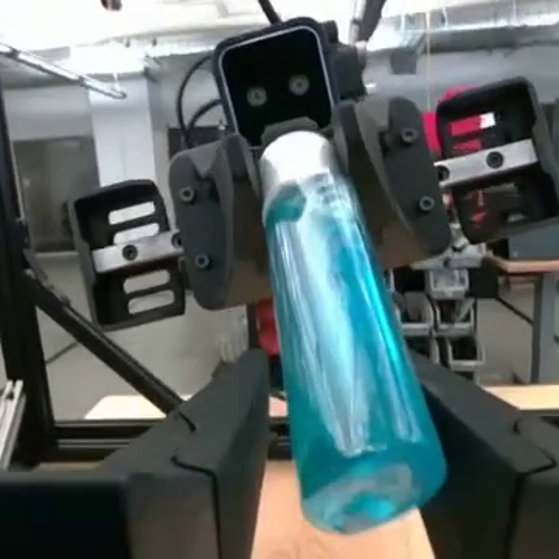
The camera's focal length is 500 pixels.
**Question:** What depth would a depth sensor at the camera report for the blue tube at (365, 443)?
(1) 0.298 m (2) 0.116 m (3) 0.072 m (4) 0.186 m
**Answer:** 3

